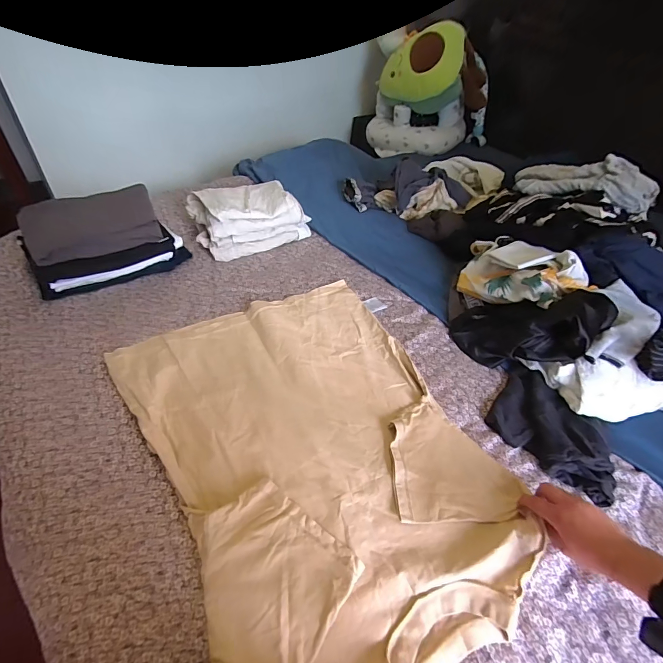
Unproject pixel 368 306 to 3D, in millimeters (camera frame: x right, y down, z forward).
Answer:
(85, -58, 845)

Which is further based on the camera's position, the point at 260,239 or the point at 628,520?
the point at 260,239

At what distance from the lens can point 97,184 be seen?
150.0cm

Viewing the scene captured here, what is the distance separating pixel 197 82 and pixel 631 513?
6.658ft

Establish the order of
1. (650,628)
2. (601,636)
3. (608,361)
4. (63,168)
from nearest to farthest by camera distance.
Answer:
(650,628), (601,636), (608,361), (63,168)

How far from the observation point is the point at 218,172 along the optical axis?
1.85 meters

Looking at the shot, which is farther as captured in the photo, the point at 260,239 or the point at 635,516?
the point at 260,239

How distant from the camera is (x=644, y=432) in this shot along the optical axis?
651mm

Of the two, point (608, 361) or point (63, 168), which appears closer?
point (608, 361)

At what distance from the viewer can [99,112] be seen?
140.9 centimetres

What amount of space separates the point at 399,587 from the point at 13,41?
70.61 inches

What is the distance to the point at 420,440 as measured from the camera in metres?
0.62

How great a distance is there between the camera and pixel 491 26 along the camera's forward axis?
156.8 centimetres

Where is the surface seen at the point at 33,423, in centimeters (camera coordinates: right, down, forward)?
(-48.1, 14.8, 58.3)

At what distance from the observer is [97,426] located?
58.8 cm

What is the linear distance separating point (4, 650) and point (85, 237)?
1025mm

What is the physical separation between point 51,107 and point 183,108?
0.51 meters

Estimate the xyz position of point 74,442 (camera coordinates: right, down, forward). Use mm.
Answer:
(-400, 172, 563)

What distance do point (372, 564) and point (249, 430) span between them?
269 millimetres

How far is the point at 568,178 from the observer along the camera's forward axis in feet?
2.81

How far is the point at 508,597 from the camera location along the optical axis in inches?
18.54

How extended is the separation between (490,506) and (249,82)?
192.2cm

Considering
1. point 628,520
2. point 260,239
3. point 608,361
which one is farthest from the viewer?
point 260,239
